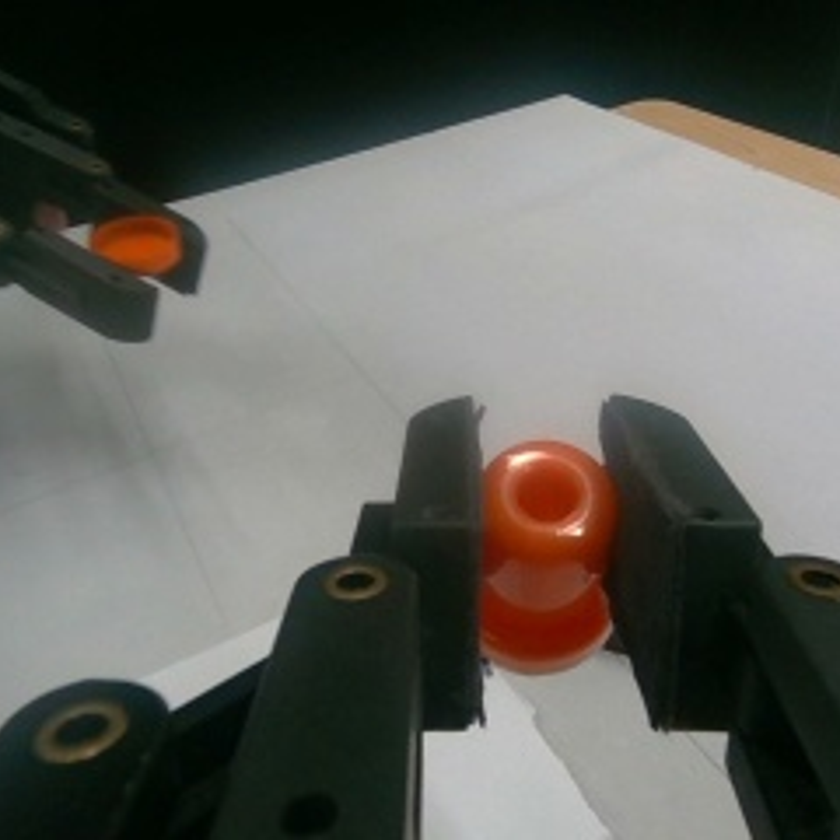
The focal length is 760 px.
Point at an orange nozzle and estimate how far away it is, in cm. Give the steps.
Position in the image: (138, 239)
Edge pixels: (92, 245), (180, 245)
Size in the image = 180 - 92 = 88 px
Actual size ≈ 2.6 cm
Distance = focal length × actual size / size in the image = 760 × 2.6 / 88 = 22.5 cm
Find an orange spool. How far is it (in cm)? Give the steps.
Position in the image: (551, 491)
Edge pixels: (545, 671), (551, 443)
Size in the image = √((551 - 545)² + (671 - 443)²) = 228 px
Actual size ≈ 2.9 cm
Distance = focal length × actual size / size in the image = 760 × 2.9 / 228 = 9.7 cm
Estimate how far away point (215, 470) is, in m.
0.290
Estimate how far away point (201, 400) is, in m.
0.325
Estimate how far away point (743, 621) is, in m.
0.072
